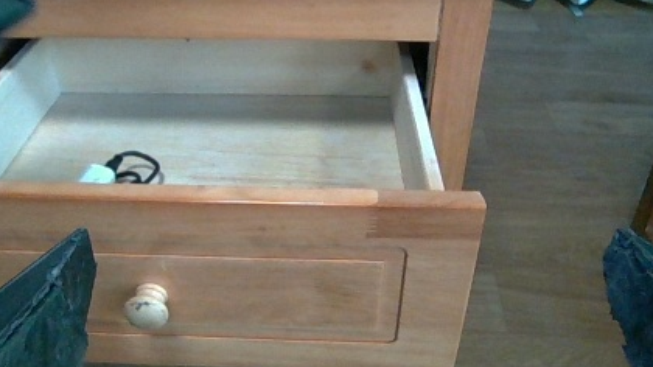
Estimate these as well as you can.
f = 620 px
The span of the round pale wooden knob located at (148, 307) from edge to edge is 2 cm.
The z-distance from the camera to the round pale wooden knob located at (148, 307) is 34 cm.
